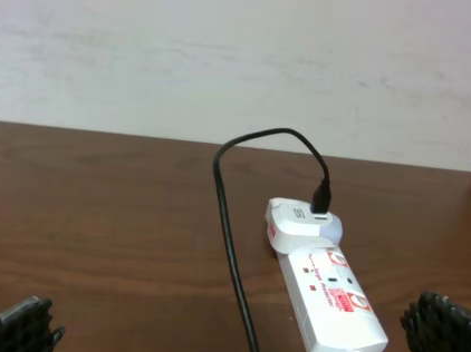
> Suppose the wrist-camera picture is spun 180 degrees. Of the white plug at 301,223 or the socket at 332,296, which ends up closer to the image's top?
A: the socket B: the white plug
A
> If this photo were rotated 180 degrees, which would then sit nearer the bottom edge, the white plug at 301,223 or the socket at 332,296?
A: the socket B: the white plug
B
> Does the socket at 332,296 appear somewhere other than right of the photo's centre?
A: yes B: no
B
